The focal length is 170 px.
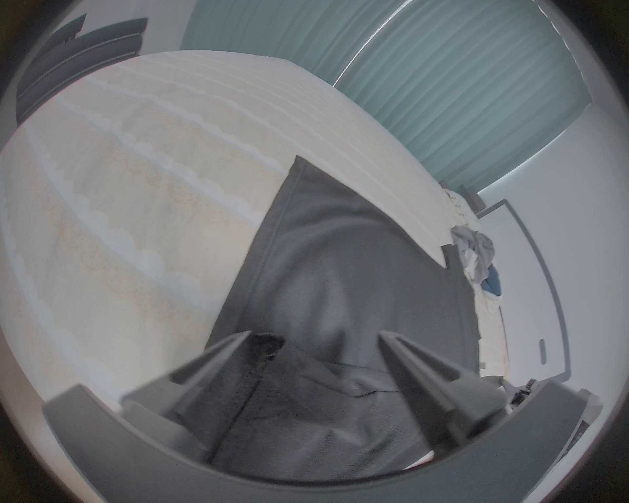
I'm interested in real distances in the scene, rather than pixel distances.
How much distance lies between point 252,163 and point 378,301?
19.5 centimetres

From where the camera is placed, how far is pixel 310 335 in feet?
0.37

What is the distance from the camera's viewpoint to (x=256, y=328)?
3.88 inches

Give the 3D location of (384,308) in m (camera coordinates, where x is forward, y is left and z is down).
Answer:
(0.165, -0.075, 0.059)

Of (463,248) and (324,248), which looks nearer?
(324,248)

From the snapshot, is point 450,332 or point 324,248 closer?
point 324,248

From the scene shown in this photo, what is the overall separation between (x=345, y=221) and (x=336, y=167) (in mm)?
120

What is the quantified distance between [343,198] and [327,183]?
2.6 centimetres

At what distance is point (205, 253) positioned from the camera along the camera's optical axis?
10.5 cm

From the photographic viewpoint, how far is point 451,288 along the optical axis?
30.6 cm

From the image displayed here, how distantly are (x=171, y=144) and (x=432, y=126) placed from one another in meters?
1.74

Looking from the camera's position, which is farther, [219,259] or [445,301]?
[445,301]

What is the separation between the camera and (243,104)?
8.12 inches

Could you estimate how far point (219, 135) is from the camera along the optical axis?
0.15 metres

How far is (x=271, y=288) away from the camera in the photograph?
0.12m

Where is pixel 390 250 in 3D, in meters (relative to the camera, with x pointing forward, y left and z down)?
(0.215, -0.103, -0.001)

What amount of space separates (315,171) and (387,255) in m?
0.14

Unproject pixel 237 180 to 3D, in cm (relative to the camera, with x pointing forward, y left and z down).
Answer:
(14.4, 7.1, -6.6)

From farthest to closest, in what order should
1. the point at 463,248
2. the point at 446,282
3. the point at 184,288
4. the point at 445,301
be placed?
the point at 463,248 → the point at 446,282 → the point at 445,301 → the point at 184,288

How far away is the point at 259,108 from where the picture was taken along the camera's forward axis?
22.2 centimetres

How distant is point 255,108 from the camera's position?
0.22m

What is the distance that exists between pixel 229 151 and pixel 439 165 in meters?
1.85

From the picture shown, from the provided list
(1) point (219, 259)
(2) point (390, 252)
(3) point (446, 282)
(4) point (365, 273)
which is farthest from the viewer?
(3) point (446, 282)
